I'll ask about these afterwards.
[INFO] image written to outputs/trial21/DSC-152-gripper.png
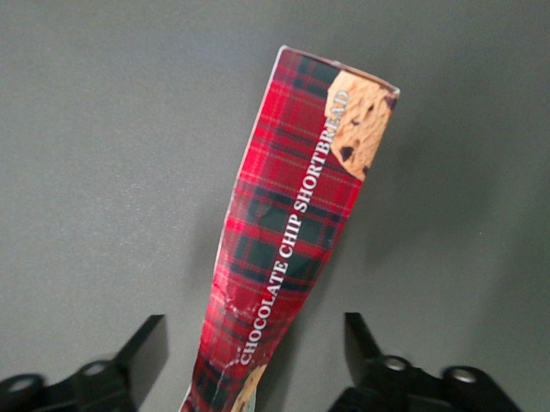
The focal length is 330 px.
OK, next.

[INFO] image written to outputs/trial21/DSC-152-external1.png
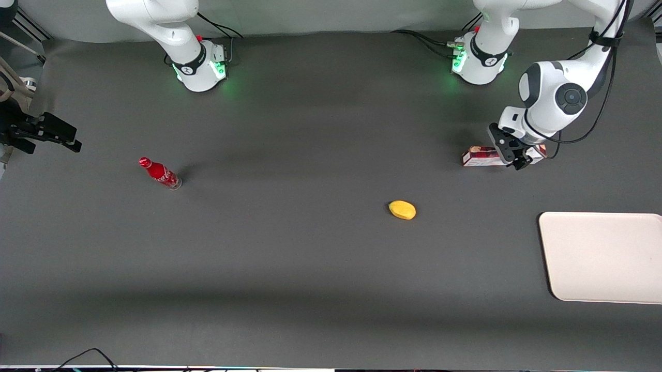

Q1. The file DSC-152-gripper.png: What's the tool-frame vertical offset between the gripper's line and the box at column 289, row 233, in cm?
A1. up: 5.0 centimeters

